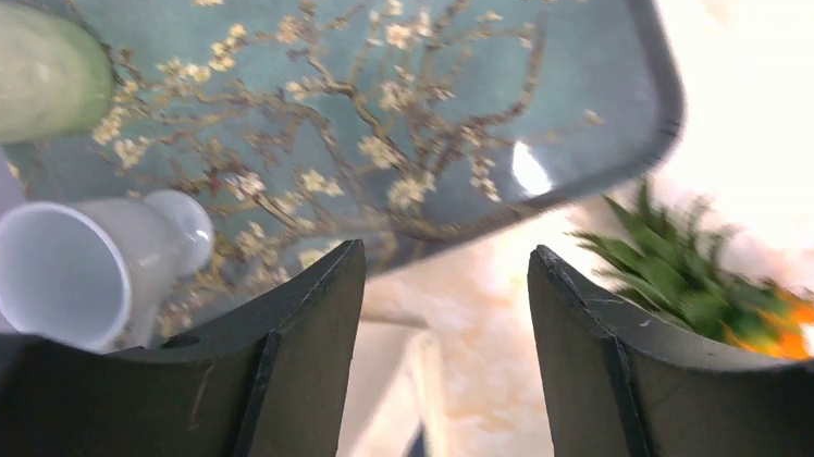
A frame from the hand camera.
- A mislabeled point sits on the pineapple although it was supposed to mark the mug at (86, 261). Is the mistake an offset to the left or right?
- right
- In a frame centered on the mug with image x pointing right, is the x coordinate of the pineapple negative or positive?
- positive
